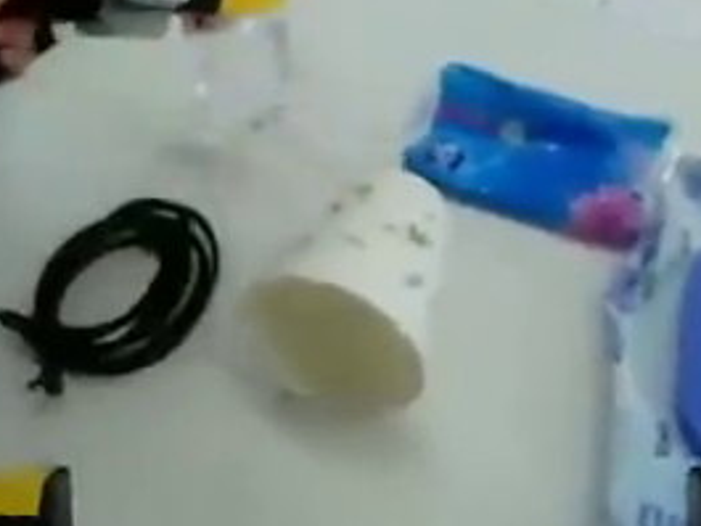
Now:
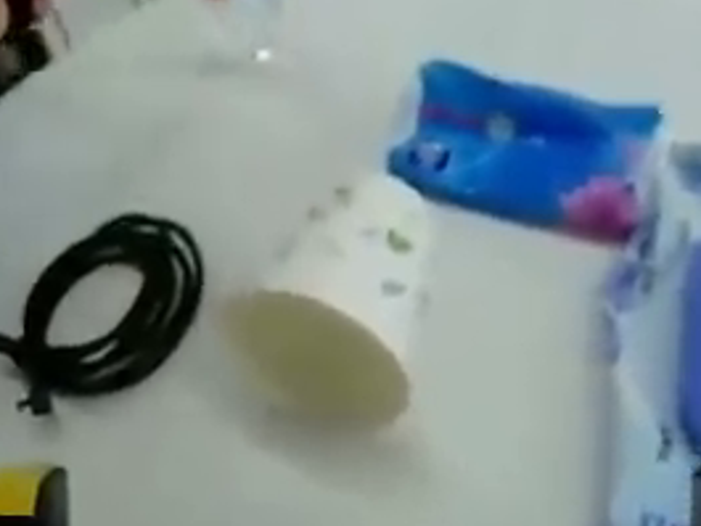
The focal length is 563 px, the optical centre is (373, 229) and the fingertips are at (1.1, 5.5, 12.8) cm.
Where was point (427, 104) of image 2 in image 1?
[444, 105]
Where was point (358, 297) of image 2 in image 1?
[380, 288]
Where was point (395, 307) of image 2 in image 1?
[415, 300]
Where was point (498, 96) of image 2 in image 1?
[513, 101]
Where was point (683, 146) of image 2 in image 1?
[690, 160]
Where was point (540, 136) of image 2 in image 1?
[554, 142]
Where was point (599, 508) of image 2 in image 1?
[598, 498]
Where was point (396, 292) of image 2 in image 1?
[416, 285]
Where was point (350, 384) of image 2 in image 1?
[367, 371]
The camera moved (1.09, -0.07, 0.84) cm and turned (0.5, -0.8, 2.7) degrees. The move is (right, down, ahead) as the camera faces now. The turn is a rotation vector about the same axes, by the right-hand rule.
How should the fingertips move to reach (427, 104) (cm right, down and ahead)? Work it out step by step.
Match in image 1: (444, 105)
Lens distortion: small
Corrected for the turn = (444, 105) rotated by (-0.5, 0.8, -2.7) degrees = (446, 107)
Disparity in x = 446 − 427 = 19 px
Pixels from centre = 446 − 373 = 73 px
Depth = (focal length × move right − pixels from centre × move ahead) ÷ disparity = (563 × 1.09 − 73 × 0.84) ÷ 19 = (613.67 − 61.32) ÷ 19 = 552.35 ÷ 19 = 29.1 cm
Right of the camera = (x − centre x) × depth ÷ focal length = (427 − 373) × 29.1 ÷ 563 = 2.8 cm
Down from the camera = (y − centre y) × depth ÷ focal length = (104 − 229) × 29.1 ÷ 563 = -6.5 cm
From the fingertips = (right, down, depth) − fingertips = (2.8, -6.5, 29.1) − (1.1, 5.5, 12.8) = (1.7, -12.0, 16.3) cm
Would closing now pinch that exact spot? no
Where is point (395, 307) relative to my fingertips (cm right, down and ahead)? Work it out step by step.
Match in image 1: (415, 300)
Lens distortion: small
Corrected for the turn = (415, 300) rotated by (-0.5, 0.8, -2.7) degrees = (426, 303)
Disparity in x = 426 − 395 = 31 px
Pixels from centre = 426 − 373 = 53 px
Depth = (focal length × move right − pixels from centre × move ahead) ÷ disparity = (563 × 1.09 − 53 × 0.84) ÷ 31 = (613.67 − 44.52) ÷ 31 = 569.15 ÷ 31 = 18.4 cm
Right of the camera = (x − centre x) × depth ÷ focal length = (395 − 373) × 18.4 ÷ 563 = 0.7 cm
Down from the camera = (y − centre y) × depth ÷ focal length = (307 − 229) × 18.4 ÷ 563 = 2.5 cm
From the fingertips = (right, down, depth) − fingertips = (0.7, 2.5, 18.4) − (1.1, 5.5, 12.8) = (-0.4, -3.0, 5.6) cm
Would closing now pinch that exact spot? no
